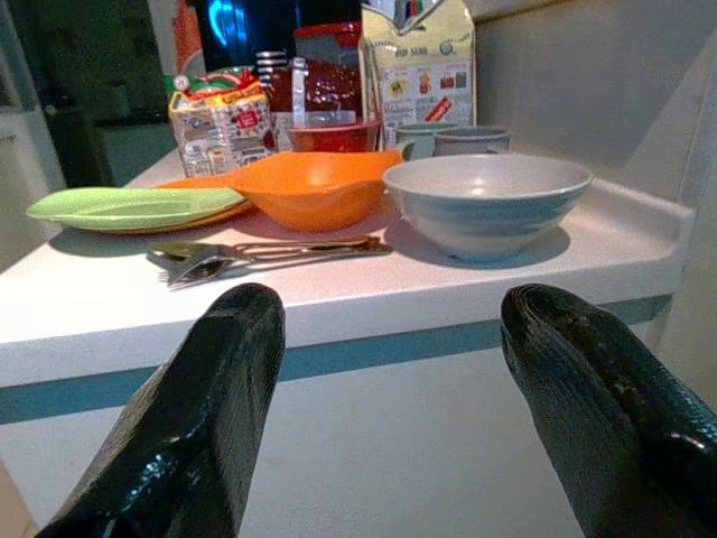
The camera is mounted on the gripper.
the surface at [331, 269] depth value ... 0.37m
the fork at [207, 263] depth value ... 0.37m
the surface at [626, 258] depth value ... 0.36m
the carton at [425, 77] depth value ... 0.62m
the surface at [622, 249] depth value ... 0.37m
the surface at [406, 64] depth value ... 0.61m
